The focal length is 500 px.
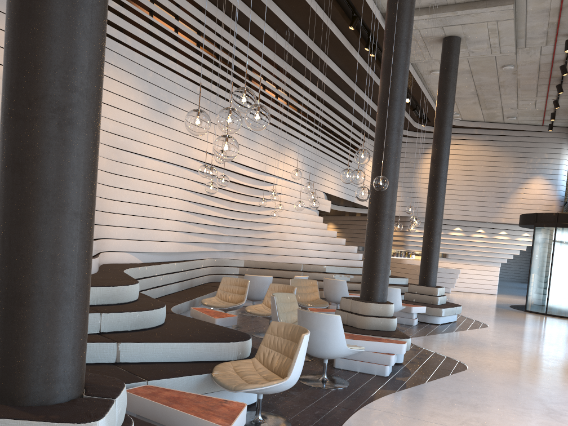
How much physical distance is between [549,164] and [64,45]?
18.7 m

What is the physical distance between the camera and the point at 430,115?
55.4ft

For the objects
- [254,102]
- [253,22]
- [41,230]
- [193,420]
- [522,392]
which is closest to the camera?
[41,230]

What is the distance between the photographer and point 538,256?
13704 mm

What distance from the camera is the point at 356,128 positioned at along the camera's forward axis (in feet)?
53.9

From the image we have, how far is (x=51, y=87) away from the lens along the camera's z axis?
1943 mm

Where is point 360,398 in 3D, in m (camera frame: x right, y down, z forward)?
(0.74, 1.77, 4.59)

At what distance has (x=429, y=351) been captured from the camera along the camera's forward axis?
279 inches

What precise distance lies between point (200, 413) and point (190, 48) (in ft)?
23.3

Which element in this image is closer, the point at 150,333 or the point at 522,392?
the point at 150,333

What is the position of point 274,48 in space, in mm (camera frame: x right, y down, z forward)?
(-197, -3406, 10819)

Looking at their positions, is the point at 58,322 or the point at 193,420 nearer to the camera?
the point at 58,322

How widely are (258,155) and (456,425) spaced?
7.53 m

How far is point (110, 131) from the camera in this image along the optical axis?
6893 mm

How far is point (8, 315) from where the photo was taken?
188 centimetres

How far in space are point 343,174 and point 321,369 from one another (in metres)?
2.23

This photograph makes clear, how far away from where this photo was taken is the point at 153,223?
7.73m

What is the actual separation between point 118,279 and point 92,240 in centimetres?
299

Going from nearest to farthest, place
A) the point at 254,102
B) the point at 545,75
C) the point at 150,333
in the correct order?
the point at 254,102 < the point at 150,333 < the point at 545,75

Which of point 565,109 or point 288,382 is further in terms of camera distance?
point 565,109

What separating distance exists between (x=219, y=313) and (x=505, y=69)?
1005cm

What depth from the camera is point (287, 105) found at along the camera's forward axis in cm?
1203

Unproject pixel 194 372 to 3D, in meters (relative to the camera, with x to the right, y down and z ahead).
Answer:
(-0.69, 1.22, 3.70)
